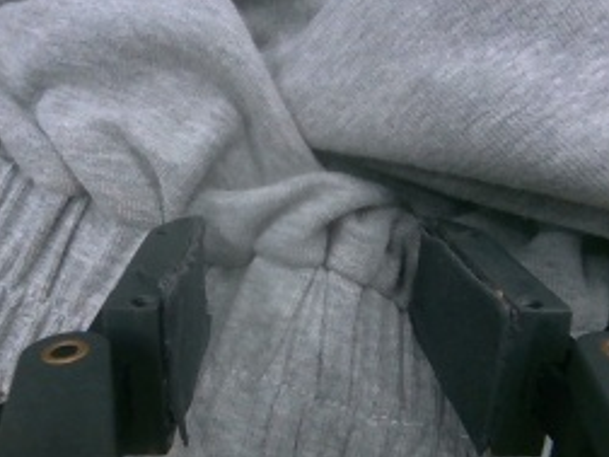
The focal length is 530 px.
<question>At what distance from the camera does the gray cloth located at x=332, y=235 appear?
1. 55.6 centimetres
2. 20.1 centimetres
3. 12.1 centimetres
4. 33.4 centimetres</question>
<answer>3. 12.1 centimetres</answer>
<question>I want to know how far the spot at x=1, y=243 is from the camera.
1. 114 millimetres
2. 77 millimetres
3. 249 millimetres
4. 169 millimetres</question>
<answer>1. 114 millimetres</answer>
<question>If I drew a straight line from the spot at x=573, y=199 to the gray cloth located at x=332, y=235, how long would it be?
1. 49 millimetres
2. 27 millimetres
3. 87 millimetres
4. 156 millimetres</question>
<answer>1. 49 millimetres</answer>
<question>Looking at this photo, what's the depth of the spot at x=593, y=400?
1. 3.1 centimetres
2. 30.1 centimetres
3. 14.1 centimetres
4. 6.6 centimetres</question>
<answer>4. 6.6 centimetres</answer>
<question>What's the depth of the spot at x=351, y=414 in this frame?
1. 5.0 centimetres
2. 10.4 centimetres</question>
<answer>2. 10.4 centimetres</answer>
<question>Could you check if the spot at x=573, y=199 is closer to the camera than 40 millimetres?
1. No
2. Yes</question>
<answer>1. No</answer>
